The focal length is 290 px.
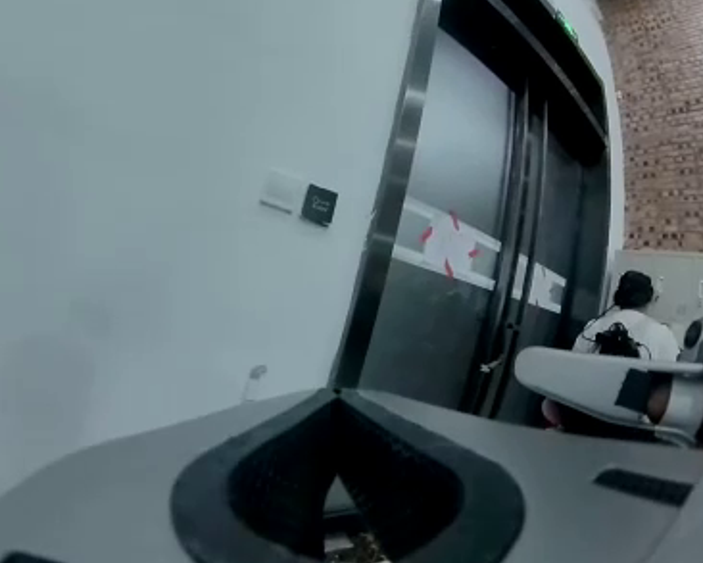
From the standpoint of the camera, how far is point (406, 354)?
115.6cm

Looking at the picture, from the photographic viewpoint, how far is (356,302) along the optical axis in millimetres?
765

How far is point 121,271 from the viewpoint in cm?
52.3

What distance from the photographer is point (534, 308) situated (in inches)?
64.87

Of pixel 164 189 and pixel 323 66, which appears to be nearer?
pixel 164 189

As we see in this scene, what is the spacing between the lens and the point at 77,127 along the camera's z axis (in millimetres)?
427

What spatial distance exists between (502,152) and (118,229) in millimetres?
1662

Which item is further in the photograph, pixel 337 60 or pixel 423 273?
pixel 423 273

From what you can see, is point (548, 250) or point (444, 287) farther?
point (548, 250)

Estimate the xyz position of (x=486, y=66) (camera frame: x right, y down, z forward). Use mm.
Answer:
(758, -1153, 1267)

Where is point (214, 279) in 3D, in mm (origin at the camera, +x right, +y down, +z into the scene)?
(-314, -1, 623)

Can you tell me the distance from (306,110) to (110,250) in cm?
58.5

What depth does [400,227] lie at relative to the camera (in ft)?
3.517

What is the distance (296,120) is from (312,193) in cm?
19.7

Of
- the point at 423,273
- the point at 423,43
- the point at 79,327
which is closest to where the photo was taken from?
the point at 79,327

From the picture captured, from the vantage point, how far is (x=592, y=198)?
6.098ft

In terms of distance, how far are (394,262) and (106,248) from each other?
2.937 feet

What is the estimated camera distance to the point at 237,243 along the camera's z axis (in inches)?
25.18

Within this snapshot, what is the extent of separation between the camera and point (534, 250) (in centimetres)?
148.3

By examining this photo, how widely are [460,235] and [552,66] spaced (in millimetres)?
1250

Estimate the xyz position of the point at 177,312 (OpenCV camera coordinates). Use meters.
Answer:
(-0.391, 0.075, 0.592)

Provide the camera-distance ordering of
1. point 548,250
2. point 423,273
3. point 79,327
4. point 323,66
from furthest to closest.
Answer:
point 548,250
point 423,273
point 323,66
point 79,327

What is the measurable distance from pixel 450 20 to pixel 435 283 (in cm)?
131.5
